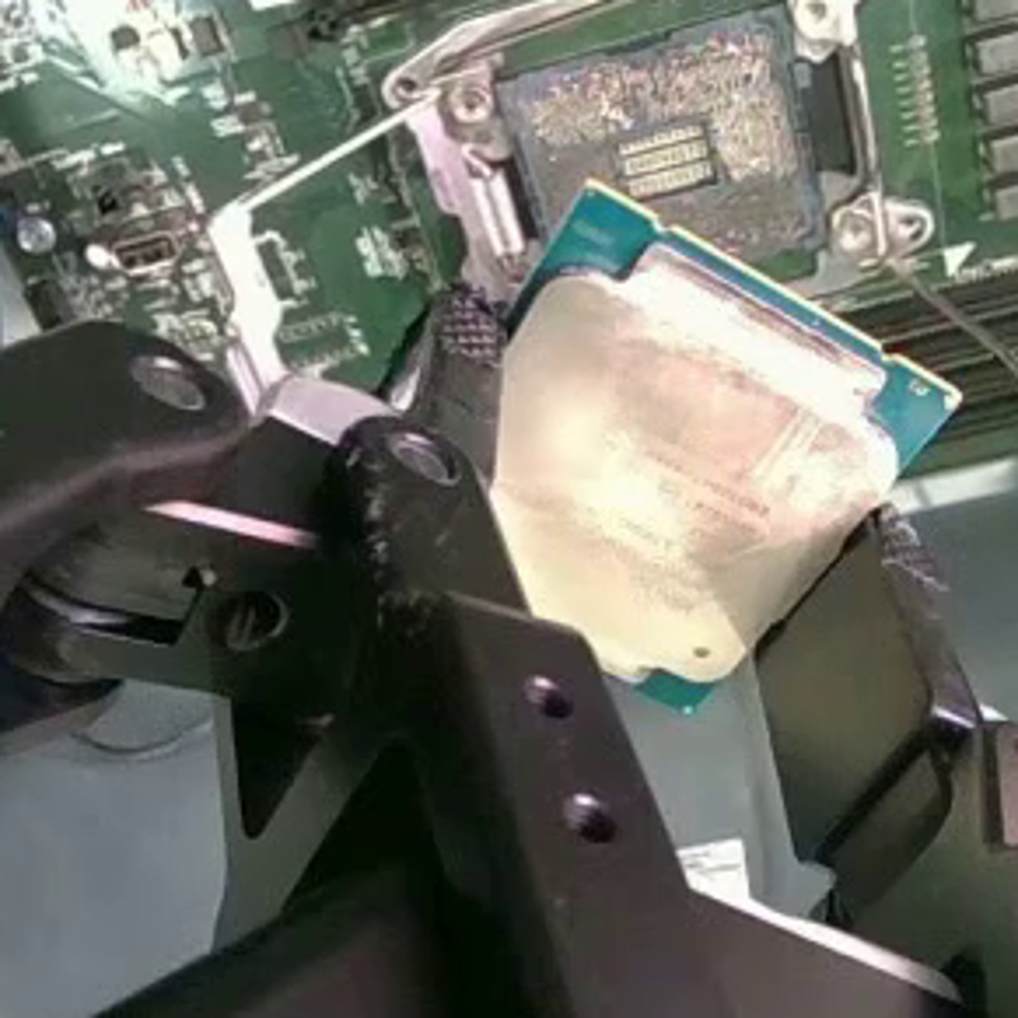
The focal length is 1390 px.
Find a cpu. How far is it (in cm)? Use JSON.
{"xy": [694, 421], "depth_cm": 14.0}
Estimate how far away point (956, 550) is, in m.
0.314
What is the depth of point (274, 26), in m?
0.272
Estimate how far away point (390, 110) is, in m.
0.282
